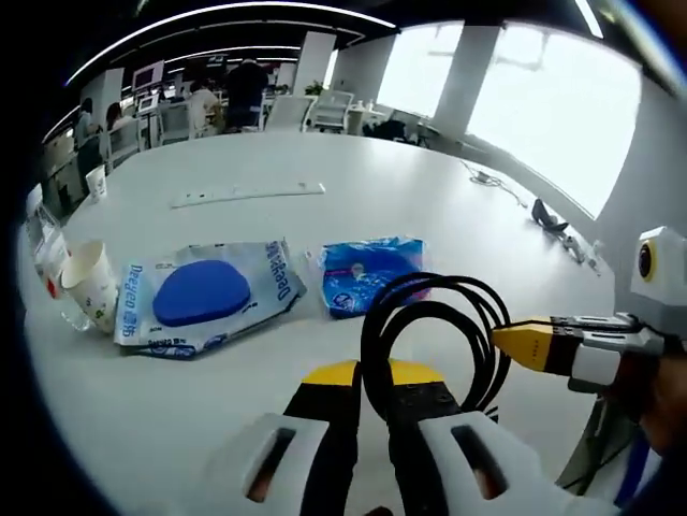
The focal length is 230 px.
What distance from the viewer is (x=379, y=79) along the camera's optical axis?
3.056 m

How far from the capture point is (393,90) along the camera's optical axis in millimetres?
2963

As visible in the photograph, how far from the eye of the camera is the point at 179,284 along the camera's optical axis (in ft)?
0.585

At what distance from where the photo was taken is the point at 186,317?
0.159 metres

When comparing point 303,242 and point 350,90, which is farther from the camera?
point 350,90

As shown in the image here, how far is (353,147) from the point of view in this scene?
28.32 inches

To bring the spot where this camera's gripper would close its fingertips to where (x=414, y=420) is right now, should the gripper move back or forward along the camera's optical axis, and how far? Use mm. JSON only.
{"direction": "back", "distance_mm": 62}

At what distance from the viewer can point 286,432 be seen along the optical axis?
0.054 meters

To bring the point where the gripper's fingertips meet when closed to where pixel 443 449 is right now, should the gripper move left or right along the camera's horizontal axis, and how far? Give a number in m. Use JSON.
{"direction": "right", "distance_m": 0.024}

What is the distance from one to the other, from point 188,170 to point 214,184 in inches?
5.90

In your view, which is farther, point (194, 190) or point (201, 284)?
point (194, 190)

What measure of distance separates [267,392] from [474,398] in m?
0.154

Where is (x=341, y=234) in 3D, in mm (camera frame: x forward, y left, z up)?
(321, 31, 42)

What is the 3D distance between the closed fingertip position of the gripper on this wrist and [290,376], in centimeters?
8.1

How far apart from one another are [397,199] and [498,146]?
2113 mm

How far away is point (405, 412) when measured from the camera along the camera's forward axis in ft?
0.220

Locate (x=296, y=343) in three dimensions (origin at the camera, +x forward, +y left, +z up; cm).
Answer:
(18.8, 6.0, -7.0)

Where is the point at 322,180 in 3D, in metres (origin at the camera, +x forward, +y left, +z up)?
(0.452, 0.088, 0.178)

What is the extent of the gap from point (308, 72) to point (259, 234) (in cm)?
514.6

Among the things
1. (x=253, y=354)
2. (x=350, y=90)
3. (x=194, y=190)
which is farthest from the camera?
(x=350, y=90)

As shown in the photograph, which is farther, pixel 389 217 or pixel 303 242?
pixel 389 217

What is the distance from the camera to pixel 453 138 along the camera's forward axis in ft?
6.474

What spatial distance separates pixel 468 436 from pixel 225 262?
0.256 metres

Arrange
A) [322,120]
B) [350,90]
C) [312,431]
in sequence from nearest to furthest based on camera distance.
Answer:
[312,431] < [322,120] < [350,90]

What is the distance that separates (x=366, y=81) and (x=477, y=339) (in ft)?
15.523

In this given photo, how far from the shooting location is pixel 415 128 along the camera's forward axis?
2261mm

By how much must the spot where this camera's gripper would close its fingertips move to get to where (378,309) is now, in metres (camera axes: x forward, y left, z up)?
(0.007, -0.011, 0.024)
